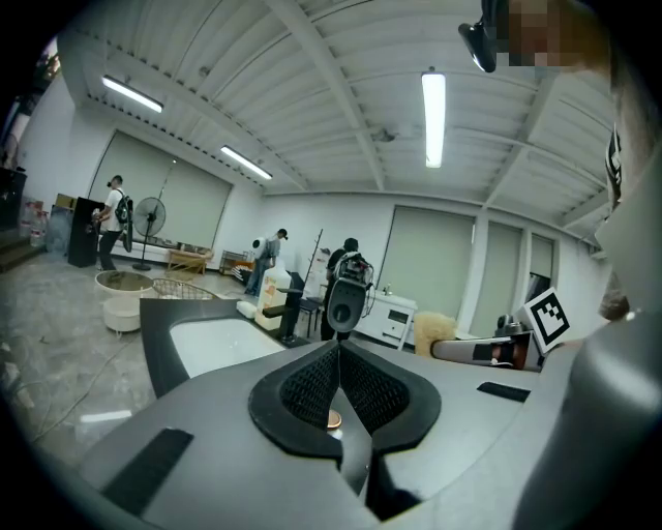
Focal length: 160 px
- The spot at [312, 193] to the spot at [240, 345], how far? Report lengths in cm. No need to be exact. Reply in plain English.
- The distance of the spot at [312, 193] from the spot at [240, 345] is about 413 centimeters.
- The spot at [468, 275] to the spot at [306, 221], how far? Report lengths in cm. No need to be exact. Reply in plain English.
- The distance of the spot at [468, 275] from the spot at [306, 221] is about 371 centimeters.
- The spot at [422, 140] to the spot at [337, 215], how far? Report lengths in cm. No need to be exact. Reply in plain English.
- The distance of the spot at [422, 140] from the spot at [337, 215] is about 227 centimeters.
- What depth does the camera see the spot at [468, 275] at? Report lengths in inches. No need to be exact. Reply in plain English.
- The spot at [468, 275] has a depth from the camera of 92 inches.
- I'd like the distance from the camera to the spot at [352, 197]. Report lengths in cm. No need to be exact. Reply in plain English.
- The spot at [352, 197] appears at a camera distance of 346 centimeters.
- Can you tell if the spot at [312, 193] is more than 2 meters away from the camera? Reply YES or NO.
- YES
